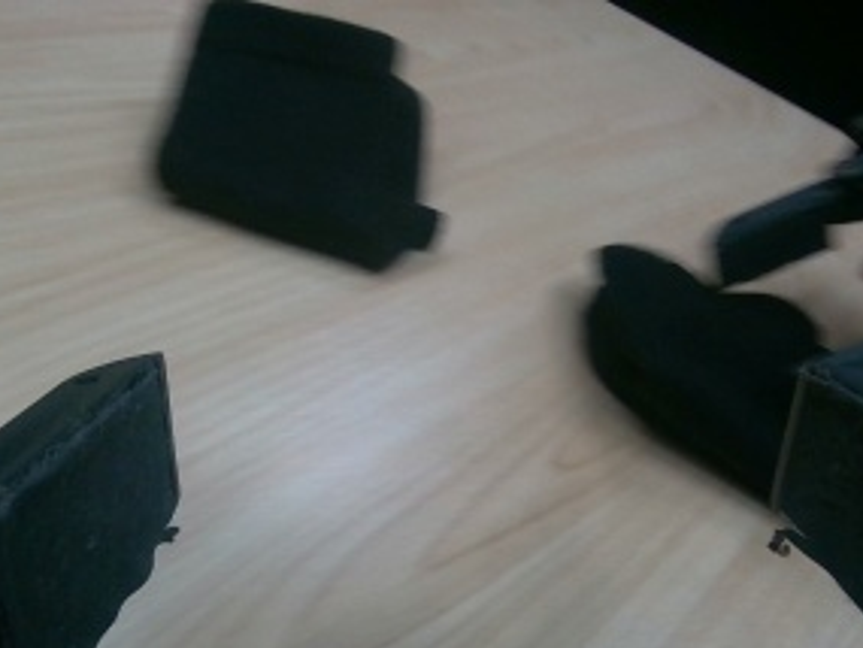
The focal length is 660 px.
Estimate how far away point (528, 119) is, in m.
0.330
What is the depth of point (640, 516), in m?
0.171
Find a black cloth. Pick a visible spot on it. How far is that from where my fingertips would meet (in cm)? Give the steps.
Where the fingertips would meet: pixel (474, 401), depth ≈ 11.2 cm
Black cloth: pixel (289, 158), depth ≈ 20.4 cm
Forward = object depth − fingertip depth = 20.4 − 11.2 = 9.2 cm
Right of the fingertips ≈ -4.9 cm
Down from the fingertips ≈ -7.0 cm
Distance = √(forward² + right² + down²) = √(9.2² + (-4.9)² + (-7.0)²) = 12.6 cm
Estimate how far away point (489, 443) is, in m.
0.174
